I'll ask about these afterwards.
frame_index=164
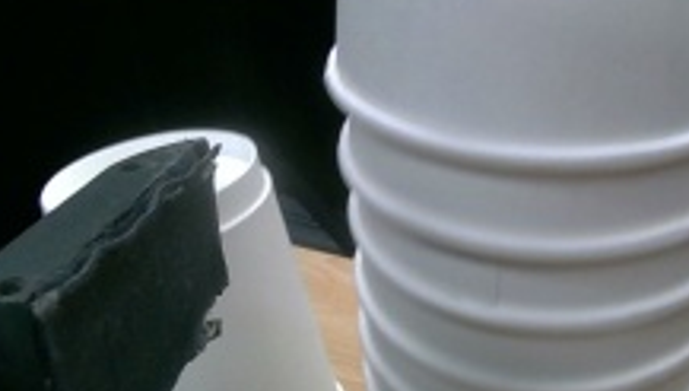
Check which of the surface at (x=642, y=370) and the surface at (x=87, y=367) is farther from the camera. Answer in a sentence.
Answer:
Between the surface at (x=87, y=367) and the surface at (x=642, y=370), the one that lies farther from the camera is the surface at (x=642, y=370).
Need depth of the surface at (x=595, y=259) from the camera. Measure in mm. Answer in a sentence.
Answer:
The distance from the camera to the surface at (x=595, y=259) is 111 millimeters.
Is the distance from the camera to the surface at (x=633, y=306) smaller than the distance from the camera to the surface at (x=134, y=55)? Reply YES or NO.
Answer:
YES.
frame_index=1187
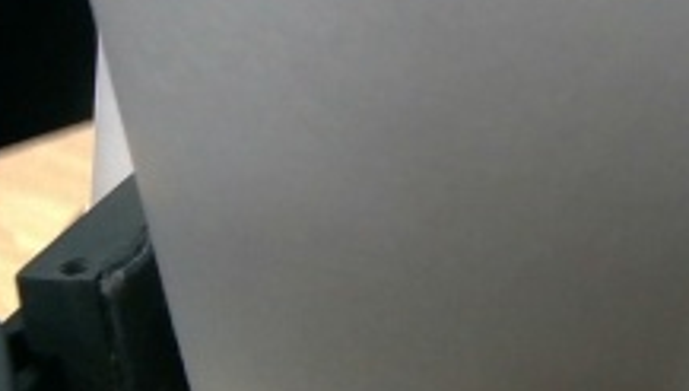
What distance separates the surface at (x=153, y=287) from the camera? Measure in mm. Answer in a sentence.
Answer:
The photo places the surface at (x=153, y=287) at a depth of 76 millimeters.
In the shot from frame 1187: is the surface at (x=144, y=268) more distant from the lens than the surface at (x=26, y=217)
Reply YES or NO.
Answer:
NO.
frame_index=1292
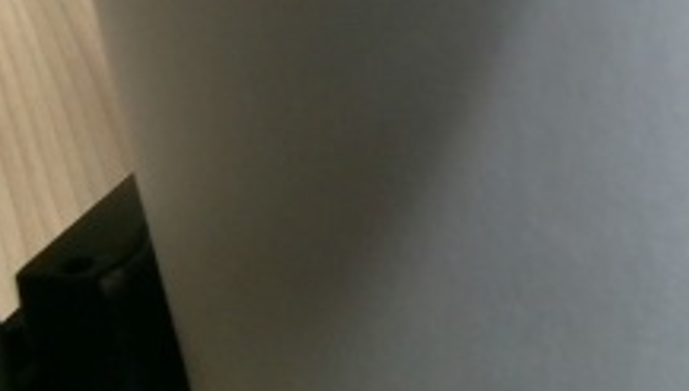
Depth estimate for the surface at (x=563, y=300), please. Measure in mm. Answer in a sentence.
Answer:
The surface at (x=563, y=300) sits 49 millimeters from the camera.
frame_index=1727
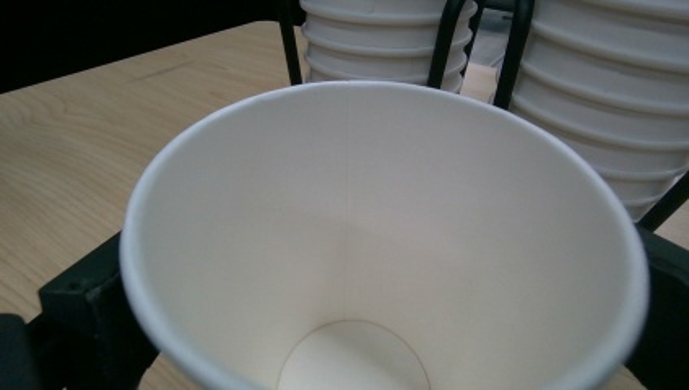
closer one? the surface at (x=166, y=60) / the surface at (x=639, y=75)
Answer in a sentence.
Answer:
Comparing the surface at (x=166, y=60) and the surface at (x=639, y=75), the smaller distance from the camera belongs to the surface at (x=639, y=75).
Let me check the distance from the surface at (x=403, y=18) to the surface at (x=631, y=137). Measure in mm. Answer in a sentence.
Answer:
The vector from the surface at (x=403, y=18) to the surface at (x=631, y=137) has a length of 97 millimeters.
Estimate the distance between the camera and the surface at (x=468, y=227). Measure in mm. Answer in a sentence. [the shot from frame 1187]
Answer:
The scene depth at the surface at (x=468, y=227) is 45 millimeters.
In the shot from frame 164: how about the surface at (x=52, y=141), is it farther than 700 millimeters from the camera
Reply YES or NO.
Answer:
YES.
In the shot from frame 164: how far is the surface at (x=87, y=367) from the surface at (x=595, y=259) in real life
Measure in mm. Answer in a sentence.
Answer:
A straight line from the surface at (x=595, y=259) to the surface at (x=87, y=367) would be 76 millimeters long.
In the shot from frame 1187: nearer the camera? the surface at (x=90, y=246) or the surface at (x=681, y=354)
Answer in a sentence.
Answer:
Checking the surface at (x=90, y=246) against the surface at (x=681, y=354), the one with less depth is the surface at (x=681, y=354).
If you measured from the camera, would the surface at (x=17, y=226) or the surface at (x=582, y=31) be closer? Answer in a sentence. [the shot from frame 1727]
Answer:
In the comparison between the surface at (x=17, y=226) and the surface at (x=582, y=31), the closer to the camera is the surface at (x=582, y=31).
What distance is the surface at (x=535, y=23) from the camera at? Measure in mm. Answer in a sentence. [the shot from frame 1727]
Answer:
The surface at (x=535, y=23) is at a depth of 133 millimeters.
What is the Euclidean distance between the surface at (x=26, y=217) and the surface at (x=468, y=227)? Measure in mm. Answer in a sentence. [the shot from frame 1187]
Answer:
From the surface at (x=26, y=217) to the surface at (x=468, y=227) it is 594 millimeters.
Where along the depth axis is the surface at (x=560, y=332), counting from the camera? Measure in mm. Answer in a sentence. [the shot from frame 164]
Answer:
The surface at (x=560, y=332) is at a depth of 119 millimeters.
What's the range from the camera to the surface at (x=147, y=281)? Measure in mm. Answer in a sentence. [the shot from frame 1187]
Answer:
Relative to the camera, the surface at (x=147, y=281) sits at a depth of 74 millimeters.
